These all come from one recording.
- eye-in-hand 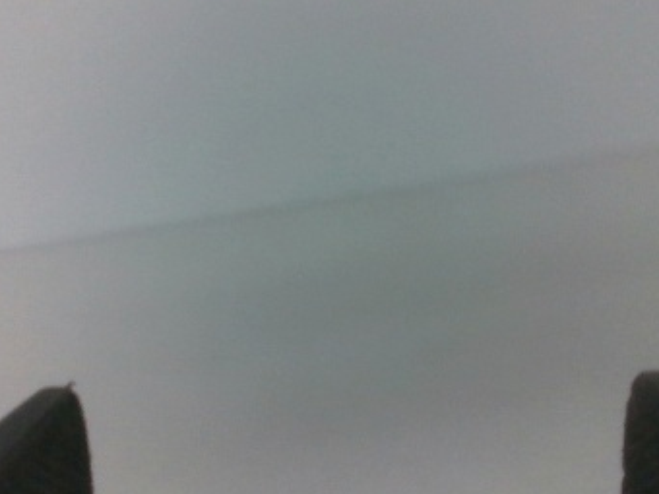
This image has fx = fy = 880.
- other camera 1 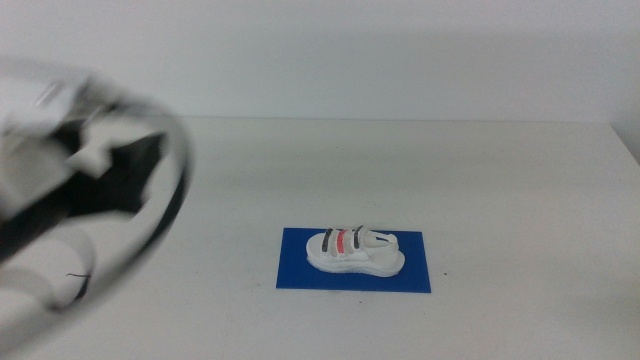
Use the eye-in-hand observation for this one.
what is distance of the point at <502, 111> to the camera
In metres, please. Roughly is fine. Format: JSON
{"value_m": 0.61}
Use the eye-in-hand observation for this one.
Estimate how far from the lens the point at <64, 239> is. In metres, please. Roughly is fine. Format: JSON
{"value_m": 0.60}
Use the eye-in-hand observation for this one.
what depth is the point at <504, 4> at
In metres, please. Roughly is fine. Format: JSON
{"value_m": 0.57}
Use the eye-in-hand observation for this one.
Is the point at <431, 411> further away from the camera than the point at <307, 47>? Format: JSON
{"value": false}
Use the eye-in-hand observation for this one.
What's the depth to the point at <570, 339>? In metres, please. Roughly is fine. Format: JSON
{"value_m": 0.51}
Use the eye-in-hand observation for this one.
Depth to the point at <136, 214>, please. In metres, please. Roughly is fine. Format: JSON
{"value_m": 0.60}
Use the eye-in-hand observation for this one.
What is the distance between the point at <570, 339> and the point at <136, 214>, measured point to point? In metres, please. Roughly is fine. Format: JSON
{"value_m": 0.30}
